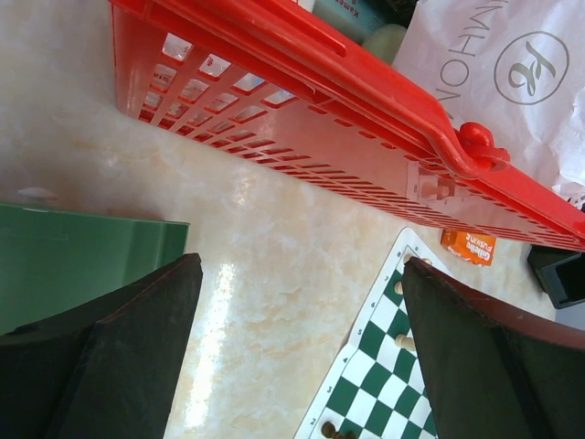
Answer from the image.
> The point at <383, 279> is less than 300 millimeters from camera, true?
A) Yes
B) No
B
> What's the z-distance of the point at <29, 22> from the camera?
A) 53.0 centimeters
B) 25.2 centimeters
B
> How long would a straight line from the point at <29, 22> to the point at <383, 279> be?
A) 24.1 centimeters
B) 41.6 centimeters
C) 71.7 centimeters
B
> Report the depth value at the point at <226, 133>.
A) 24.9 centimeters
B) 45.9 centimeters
A
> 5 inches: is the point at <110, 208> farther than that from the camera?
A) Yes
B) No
A
